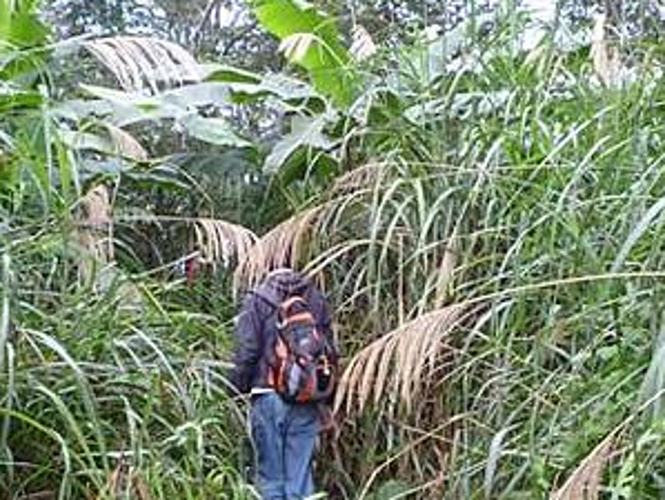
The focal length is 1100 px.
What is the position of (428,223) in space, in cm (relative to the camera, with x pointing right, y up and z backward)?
(33, 9, -382)

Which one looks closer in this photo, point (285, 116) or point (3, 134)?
point (3, 134)

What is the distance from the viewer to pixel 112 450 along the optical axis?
291 cm

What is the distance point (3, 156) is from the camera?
3.81 meters

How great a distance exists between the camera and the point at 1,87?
147 inches

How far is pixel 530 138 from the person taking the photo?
375 cm

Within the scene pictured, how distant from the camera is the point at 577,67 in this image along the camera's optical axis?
394 centimetres

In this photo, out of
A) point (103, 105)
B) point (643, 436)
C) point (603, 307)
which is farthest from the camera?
point (103, 105)

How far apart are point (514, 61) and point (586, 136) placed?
0.76 m

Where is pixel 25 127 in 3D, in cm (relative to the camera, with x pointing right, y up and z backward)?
(-107, 42, -389)

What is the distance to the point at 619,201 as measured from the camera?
2.87 m

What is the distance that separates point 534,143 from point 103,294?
1.48 metres

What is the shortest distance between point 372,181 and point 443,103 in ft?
1.31

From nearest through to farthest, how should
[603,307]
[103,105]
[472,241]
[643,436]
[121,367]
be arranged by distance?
[643,436]
[603,307]
[121,367]
[472,241]
[103,105]

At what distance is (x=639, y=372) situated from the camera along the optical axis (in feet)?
7.58

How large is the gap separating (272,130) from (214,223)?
7.27ft

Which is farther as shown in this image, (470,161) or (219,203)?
(219,203)

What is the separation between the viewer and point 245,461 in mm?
4089

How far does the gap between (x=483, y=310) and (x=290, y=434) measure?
3.32ft

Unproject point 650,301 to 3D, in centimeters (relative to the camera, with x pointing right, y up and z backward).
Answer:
(67, -11, -234)

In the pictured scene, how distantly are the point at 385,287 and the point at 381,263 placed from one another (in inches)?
7.6

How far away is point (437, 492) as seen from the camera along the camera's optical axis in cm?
317
